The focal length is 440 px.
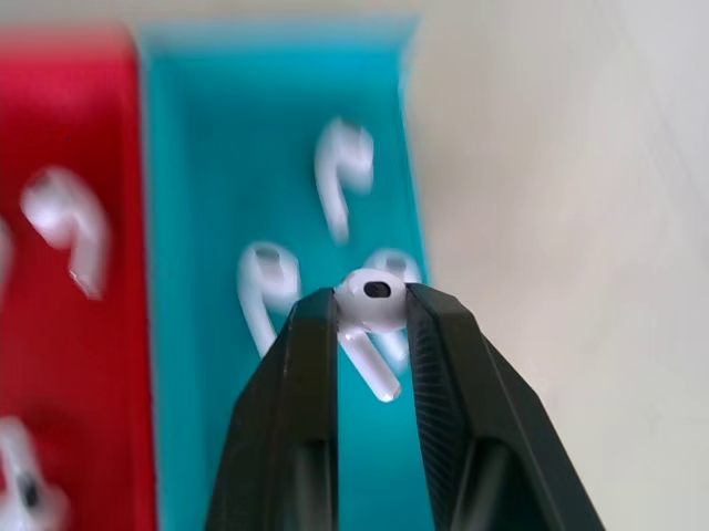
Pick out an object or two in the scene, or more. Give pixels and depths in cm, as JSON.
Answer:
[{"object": "earbud", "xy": [368, 301], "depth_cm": 9.8}]

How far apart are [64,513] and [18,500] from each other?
0.045 ft

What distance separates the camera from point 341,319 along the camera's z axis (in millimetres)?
97

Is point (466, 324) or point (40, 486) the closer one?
point (466, 324)

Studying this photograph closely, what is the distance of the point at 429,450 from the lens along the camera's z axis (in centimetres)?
7.6

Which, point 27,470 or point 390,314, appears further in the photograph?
point 27,470

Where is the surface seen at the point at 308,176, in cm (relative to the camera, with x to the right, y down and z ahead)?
(-1.5, -3.5, 17.0)

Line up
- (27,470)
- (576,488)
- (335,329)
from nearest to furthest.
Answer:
(576,488) < (335,329) < (27,470)

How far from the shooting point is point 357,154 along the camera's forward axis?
162 millimetres

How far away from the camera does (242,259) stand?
158 millimetres

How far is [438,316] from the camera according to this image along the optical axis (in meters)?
0.075

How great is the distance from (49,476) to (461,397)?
148 mm

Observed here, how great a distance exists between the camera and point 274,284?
0.150 m

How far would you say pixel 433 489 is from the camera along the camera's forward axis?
0.241 ft

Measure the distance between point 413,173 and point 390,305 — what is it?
0.294 feet

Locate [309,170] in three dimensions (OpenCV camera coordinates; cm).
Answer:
(-1.5, -3.7, 17.0)

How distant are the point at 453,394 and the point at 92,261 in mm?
141

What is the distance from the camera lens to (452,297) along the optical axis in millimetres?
87
